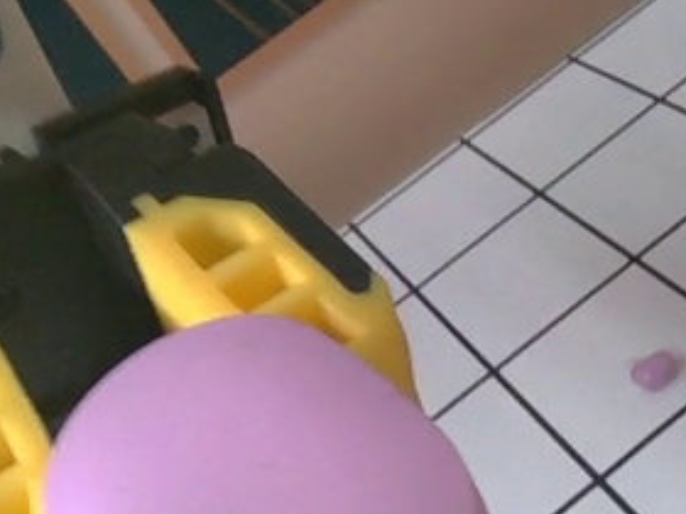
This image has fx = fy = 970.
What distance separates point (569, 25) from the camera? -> Maybe 77.9 cm.
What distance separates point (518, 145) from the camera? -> Maybe 65.4 cm.
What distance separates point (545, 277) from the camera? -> Maybe 54.9 cm.
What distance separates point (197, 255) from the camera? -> Maybe 15.4 cm.
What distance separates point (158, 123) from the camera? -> Maybe 17.3 cm.
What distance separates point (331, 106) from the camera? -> Maybe 73.1 cm.
